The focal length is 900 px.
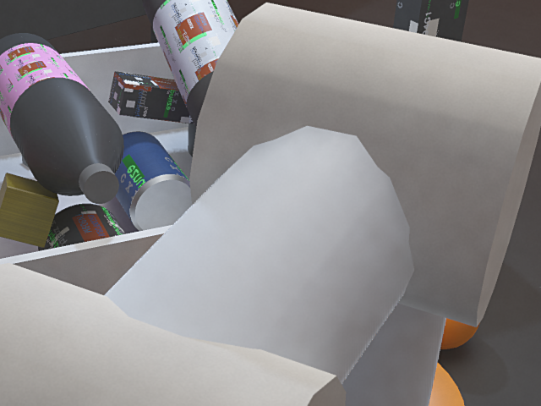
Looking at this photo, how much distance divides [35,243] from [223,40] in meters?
0.291

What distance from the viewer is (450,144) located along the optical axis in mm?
299

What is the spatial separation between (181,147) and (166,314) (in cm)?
87.7

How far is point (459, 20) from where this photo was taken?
1.171 metres

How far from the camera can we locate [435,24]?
3.751 ft

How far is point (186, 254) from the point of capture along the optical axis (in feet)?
0.896

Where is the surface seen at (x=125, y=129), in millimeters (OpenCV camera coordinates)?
(-183, -93, 1134)

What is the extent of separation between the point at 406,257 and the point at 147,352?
0.107 metres

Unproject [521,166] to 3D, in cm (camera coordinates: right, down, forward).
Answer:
(9.0, -1.3, 32.7)

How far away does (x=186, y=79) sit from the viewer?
0.925 metres

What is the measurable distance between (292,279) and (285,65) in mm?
88

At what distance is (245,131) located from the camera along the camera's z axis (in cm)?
31.9

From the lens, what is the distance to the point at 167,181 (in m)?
0.916

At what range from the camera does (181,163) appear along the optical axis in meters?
1.089

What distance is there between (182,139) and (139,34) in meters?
0.374

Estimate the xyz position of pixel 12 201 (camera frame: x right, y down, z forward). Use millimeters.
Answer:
(-226, -1, 781)

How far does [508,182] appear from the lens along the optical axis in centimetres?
29.2
